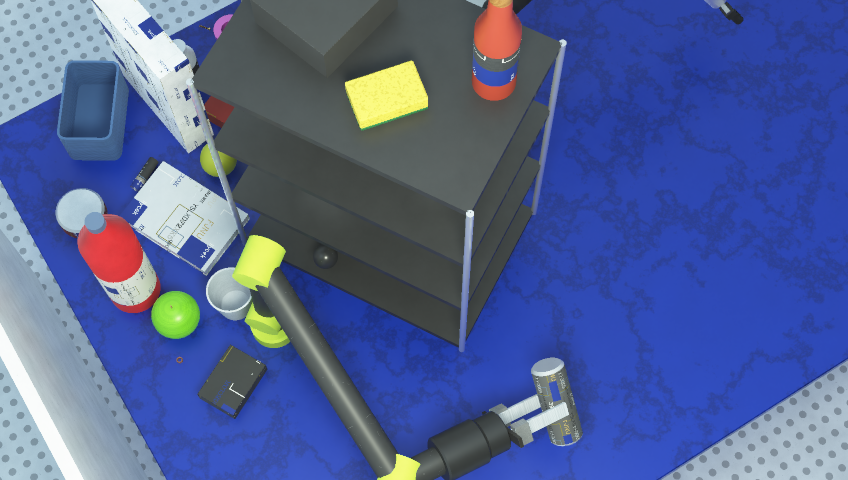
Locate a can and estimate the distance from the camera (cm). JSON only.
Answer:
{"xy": [78, 209], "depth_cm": 243.5}

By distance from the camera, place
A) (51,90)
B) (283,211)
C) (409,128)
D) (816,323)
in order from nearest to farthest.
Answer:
(409,128), (283,211), (816,323), (51,90)

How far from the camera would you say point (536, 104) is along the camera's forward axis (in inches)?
82.27

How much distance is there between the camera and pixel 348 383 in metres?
2.086

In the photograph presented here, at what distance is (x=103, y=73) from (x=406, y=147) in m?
0.886

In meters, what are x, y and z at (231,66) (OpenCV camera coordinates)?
(-0.260, -0.235, 1.895)

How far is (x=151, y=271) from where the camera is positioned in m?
2.340

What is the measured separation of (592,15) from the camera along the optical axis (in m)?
2.608

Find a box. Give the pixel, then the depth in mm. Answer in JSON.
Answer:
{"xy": [153, 67], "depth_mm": 2255}

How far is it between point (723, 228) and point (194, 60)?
977 mm

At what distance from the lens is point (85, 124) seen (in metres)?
2.530

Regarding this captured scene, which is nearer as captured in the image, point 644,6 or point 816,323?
point 816,323

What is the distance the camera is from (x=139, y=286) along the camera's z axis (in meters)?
2.310

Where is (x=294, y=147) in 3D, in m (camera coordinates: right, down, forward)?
(-0.191, -0.136, 2.067)

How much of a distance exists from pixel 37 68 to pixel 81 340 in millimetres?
693

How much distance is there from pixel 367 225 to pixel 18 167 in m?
0.698

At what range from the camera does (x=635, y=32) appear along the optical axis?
2.594 metres

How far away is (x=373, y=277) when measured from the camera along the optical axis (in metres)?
2.408

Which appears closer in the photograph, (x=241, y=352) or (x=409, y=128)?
(x=409, y=128)
